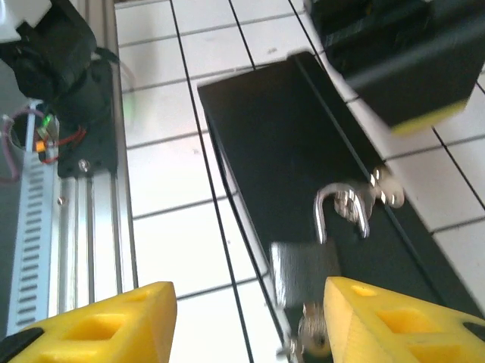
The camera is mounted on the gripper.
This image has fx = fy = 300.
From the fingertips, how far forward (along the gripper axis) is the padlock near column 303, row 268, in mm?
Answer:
38
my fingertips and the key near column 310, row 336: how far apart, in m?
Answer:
0.054
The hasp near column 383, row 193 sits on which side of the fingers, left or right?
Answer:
right
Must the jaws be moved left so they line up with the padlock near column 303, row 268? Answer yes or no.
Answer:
no
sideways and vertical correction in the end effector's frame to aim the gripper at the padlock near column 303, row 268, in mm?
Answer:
right by 26, down by 24
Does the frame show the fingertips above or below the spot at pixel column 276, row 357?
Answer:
above
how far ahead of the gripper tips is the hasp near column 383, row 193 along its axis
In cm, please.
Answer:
7.3
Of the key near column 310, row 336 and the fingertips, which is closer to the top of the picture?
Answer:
the fingertips
